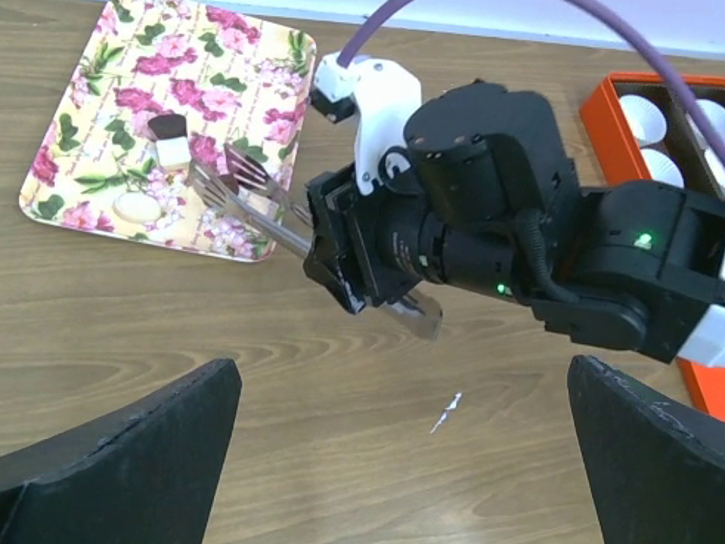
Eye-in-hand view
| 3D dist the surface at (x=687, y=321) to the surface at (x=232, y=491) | 13.5 inches |
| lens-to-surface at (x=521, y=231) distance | 10.6 inches |
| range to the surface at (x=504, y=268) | 11.7 inches |
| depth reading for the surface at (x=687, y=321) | 9.6 inches |
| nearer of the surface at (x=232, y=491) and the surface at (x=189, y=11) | the surface at (x=232, y=491) |
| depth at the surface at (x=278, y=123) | 23.7 inches |
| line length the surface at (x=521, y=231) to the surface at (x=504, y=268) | 1.3 inches |
